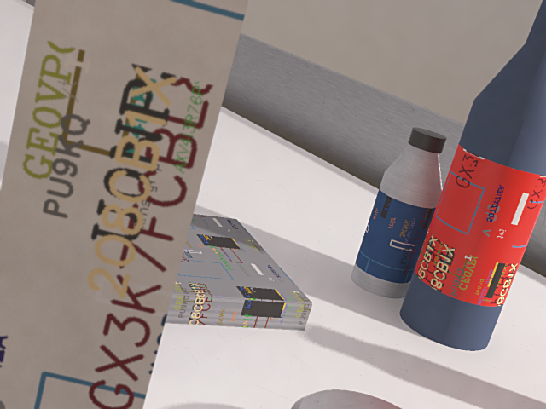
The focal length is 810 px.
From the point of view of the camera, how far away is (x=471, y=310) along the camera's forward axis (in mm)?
630

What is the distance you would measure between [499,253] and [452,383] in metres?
0.107

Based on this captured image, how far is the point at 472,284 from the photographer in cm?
62.3

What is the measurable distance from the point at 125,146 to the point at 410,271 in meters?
0.512

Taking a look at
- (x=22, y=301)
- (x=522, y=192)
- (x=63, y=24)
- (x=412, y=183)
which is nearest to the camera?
(x=63, y=24)

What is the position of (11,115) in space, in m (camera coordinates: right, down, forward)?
(-0.300, -0.102, 0.930)

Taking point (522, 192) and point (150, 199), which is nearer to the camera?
point (150, 199)

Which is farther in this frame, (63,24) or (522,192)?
(522,192)

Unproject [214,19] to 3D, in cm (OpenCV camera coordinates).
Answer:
(-1.6, -4.9, 21.5)

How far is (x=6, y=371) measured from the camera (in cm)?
24.5

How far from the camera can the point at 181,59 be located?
0.218 metres

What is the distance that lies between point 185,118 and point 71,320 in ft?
0.232

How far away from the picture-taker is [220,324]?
0.563m

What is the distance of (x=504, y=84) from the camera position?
60.1 cm

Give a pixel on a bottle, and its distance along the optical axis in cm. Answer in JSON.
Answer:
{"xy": [401, 217], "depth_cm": 68.3}

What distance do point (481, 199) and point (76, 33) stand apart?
447 mm

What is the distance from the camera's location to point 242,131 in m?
1.186

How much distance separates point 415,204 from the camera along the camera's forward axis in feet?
2.228
